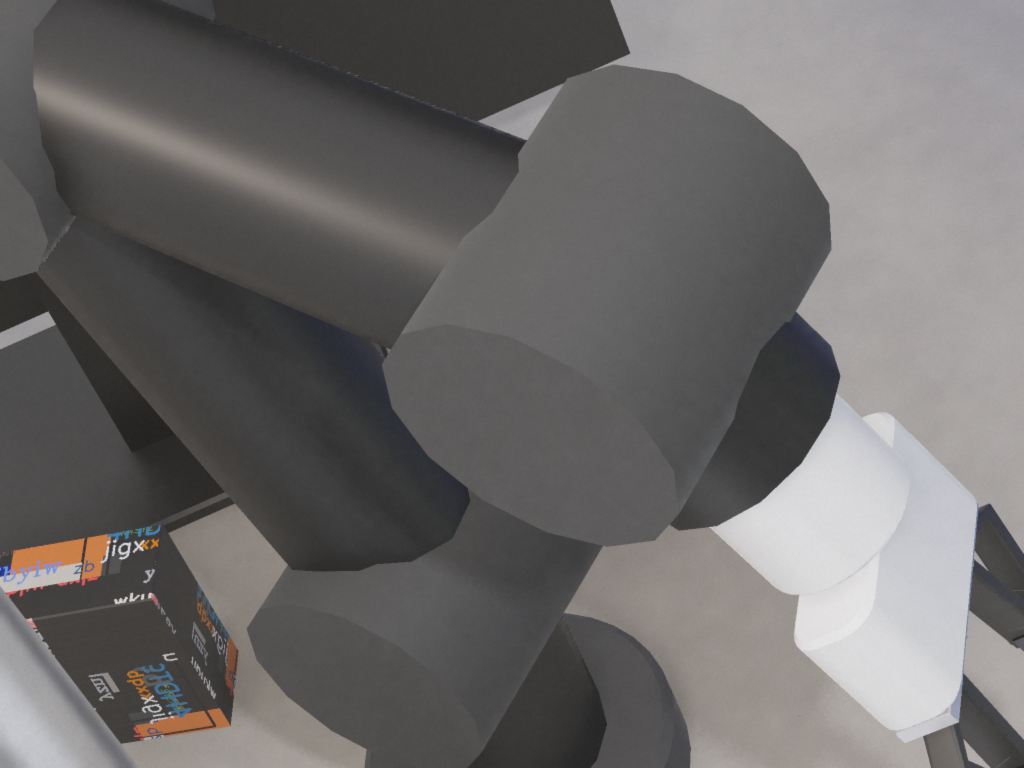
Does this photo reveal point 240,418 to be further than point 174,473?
No

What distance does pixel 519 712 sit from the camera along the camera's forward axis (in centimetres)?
139.4

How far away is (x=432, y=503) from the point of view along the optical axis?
4.355ft

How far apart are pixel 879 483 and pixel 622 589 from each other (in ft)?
1.38

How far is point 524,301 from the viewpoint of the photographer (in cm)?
105.1

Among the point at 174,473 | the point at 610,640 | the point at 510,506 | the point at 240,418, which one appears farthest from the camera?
the point at 174,473

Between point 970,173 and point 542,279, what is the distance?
644 mm

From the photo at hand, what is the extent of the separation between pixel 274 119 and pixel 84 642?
453 millimetres

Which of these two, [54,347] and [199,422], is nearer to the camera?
[199,422]

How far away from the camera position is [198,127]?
1143mm

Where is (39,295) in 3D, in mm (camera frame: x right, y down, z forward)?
(-225, -42, 1607)

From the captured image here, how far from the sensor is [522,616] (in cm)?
134.7

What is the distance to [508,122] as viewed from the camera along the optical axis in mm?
1785

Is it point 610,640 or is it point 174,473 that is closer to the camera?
point 610,640

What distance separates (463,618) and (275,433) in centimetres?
11.0

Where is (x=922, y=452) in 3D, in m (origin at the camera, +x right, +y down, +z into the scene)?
(0.146, 0.024, 1.199)

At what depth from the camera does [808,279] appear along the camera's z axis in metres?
1.12

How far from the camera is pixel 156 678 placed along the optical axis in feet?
5.05

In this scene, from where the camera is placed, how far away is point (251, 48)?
116.4 cm

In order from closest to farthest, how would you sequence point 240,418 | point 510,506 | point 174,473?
1. point 510,506
2. point 240,418
3. point 174,473

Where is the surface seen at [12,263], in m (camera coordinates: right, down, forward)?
(-0.180, -0.043, 1.217)

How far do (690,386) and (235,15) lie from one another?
1.845 ft
